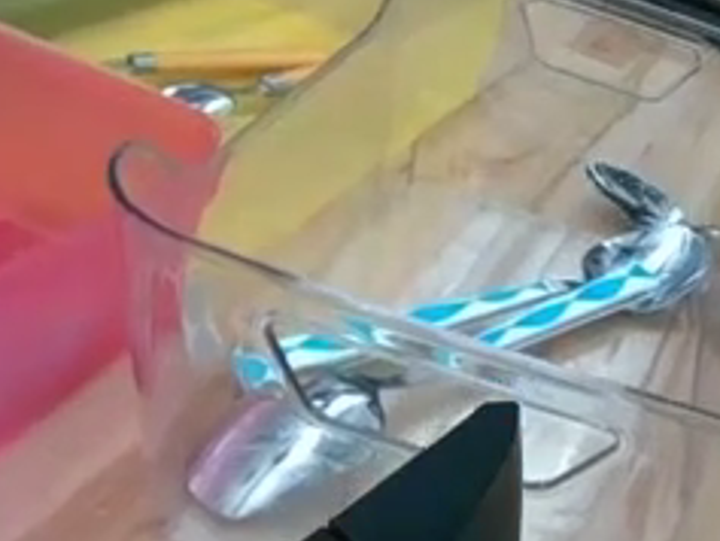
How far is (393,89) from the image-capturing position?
1.366 ft

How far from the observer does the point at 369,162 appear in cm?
42.6

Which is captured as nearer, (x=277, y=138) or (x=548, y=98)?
(x=277, y=138)

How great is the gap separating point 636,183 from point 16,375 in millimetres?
303

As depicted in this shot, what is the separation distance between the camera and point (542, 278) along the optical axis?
39.7cm

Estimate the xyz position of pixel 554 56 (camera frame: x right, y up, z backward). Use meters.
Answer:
(0.119, 0.132, -0.596)

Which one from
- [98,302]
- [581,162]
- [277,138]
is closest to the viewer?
[98,302]

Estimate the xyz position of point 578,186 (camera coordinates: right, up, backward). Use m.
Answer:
(0.106, 0.041, -0.469)

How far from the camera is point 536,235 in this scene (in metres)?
0.424

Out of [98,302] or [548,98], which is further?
[548,98]

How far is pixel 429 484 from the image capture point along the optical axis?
8.4 centimetres

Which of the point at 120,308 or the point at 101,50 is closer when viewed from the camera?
the point at 120,308

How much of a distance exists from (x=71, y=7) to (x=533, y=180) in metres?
0.230

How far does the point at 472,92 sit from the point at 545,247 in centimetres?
13.6

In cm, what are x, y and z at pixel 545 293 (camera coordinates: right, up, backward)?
(7.0, -0.9, -36.9)

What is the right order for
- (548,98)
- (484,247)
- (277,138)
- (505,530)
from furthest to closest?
1. (548,98)
2. (484,247)
3. (277,138)
4. (505,530)

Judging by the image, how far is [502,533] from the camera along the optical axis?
87 millimetres

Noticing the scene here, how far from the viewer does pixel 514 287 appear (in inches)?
15.38

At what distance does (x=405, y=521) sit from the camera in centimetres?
7.7

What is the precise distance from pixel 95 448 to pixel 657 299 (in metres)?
0.211

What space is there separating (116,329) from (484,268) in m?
0.148

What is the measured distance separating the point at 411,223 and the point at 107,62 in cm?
16.2

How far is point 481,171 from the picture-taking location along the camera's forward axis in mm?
462
